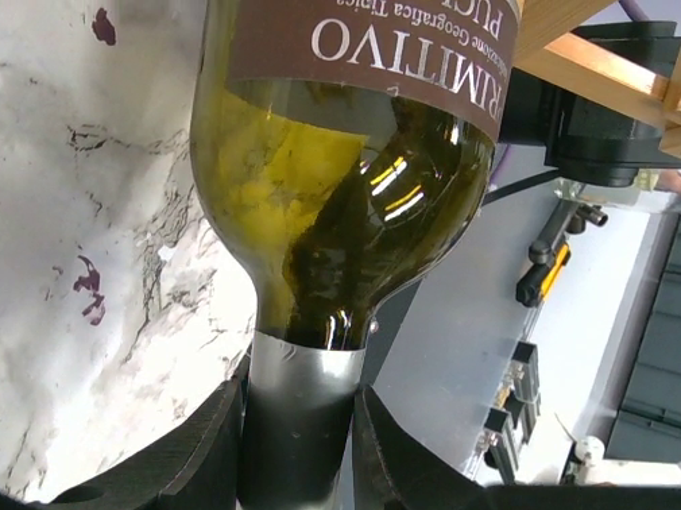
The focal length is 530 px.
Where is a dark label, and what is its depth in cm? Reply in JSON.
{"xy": [438, 53], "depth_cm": 10.3}
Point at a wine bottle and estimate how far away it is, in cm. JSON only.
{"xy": [345, 120], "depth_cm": 10.3}
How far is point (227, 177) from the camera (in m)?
0.112
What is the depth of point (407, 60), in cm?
10.1
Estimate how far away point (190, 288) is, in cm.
22.0
